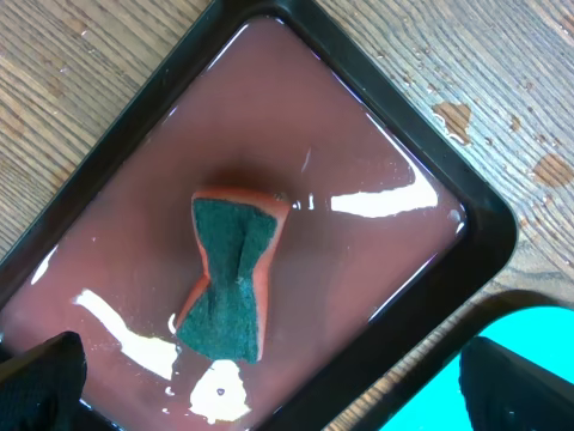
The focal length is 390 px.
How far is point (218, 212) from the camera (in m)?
0.198
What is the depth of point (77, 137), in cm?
21.9
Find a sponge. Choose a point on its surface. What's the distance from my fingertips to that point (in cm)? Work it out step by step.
Where the fingertips would meet: at (270, 354), depth ≈ 9.5 cm
Sponge: at (239, 214), depth ≈ 19.7 cm
Forward = object depth - fingertip depth = 19.7 - 9.5 = 10.2 cm
Right of the fingertips ≈ -1.6 cm
Down from the fingertips ≈ -3.5 cm
Total distance = √(forward² + right² + down²) = √(10.2² + (-1.6)² + (-3.5)²) = 10.9 cm
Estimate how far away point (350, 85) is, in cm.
20.9
